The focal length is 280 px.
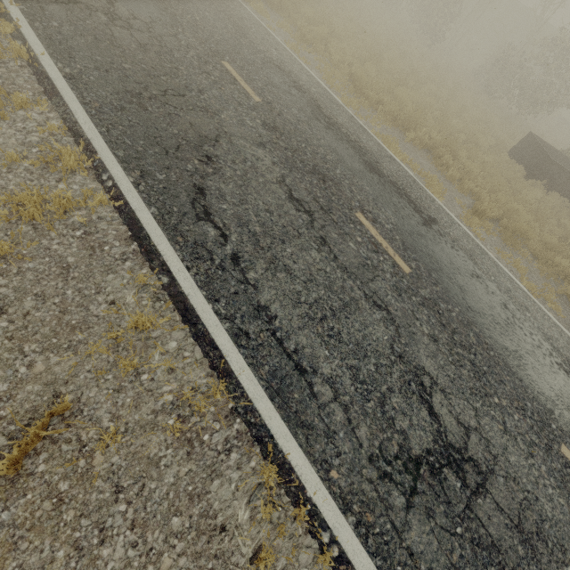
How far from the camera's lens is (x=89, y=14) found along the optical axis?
5.66 m

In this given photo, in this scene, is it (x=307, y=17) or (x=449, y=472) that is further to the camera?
(x=307, y=17)

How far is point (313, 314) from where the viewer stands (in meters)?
3.92

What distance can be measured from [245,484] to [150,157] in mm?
4488

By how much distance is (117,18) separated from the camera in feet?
19.6

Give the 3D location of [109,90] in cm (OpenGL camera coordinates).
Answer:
(-293, 324, -474)

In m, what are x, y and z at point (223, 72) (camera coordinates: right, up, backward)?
(-1.39, 4.84, -6.50)

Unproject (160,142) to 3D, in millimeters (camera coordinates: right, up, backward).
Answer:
(-1982, 2266, -4547)

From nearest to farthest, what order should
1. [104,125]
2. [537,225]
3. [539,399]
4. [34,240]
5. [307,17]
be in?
[34,240] → [104,125] → [539,399] → [537,225] → [307,17]

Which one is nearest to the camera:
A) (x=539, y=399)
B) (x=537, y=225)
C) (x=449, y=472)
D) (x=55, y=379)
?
(x=55, y=379)

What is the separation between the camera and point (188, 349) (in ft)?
10.5

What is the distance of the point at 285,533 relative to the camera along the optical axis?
2566 mm

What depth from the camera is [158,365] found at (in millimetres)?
2990

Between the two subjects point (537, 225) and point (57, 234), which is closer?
point (57, 234)

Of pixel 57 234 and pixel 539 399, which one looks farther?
pixel 539 399

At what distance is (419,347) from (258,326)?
2551 mm

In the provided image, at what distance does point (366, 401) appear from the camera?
11.6 feet

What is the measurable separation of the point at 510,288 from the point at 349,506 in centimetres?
639

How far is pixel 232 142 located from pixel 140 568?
570 cm

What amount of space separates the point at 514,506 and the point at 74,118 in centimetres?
795

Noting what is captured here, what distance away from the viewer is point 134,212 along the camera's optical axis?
12.3 ft

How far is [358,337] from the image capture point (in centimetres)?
400

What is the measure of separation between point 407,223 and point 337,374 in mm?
4113
